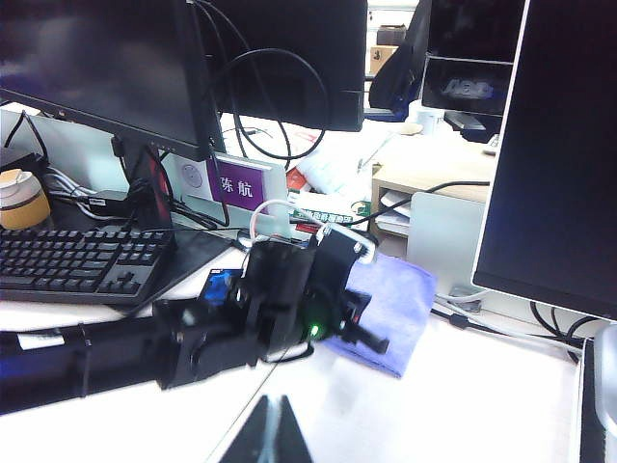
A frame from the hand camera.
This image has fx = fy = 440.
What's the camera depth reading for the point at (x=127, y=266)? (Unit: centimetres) That's 65.2 cm.
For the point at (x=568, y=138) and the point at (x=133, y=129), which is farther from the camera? The point at (x=133, y=129) is the more distant one.
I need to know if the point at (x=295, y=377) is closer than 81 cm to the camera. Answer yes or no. yes
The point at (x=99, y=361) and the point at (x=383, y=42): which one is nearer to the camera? The point at (x=99, y=361) is nearer the lens.
